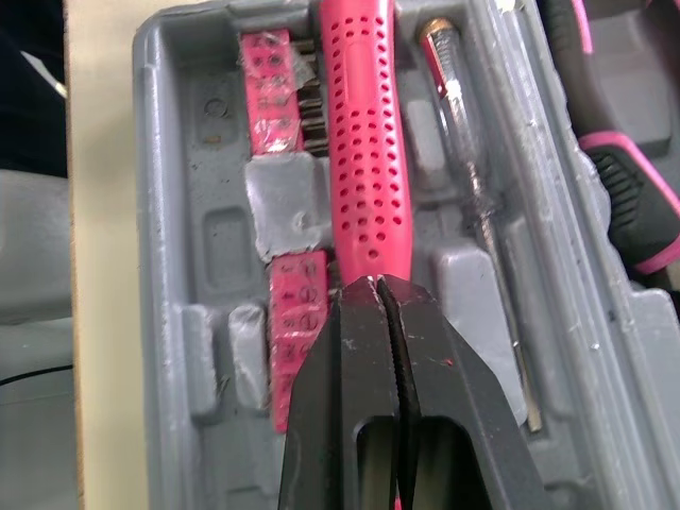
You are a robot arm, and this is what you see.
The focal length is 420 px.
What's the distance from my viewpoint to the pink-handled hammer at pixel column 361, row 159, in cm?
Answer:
Close to 11 cm.
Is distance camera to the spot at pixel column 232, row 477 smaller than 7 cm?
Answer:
No
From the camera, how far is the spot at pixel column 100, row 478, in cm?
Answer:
Depth: 13 cm.
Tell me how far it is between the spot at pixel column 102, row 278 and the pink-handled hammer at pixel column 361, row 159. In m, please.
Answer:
Looks like 0.10 m.
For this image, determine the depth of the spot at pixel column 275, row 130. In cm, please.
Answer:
I'd estimate 13 cm.
